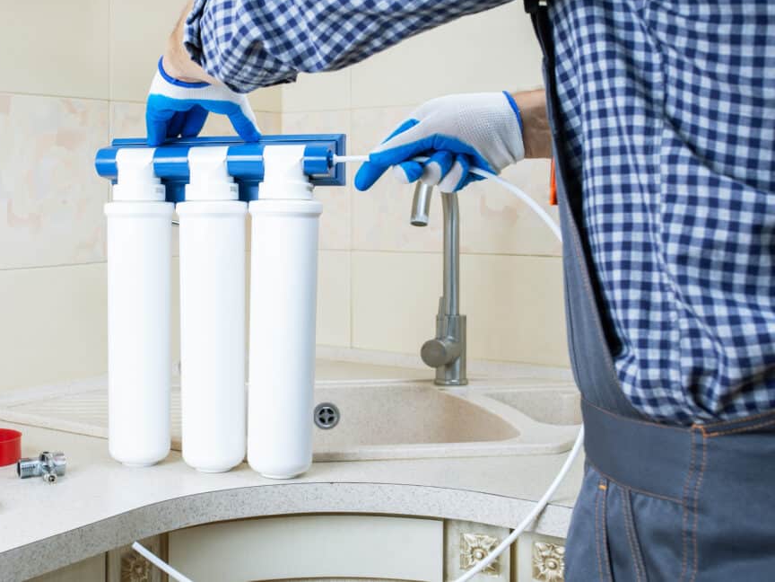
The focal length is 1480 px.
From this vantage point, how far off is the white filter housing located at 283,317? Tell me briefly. Close to 1.40 m.
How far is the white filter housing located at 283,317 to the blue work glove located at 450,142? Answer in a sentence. It's about 0.23 m.
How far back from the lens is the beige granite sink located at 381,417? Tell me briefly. About 1.88 m.
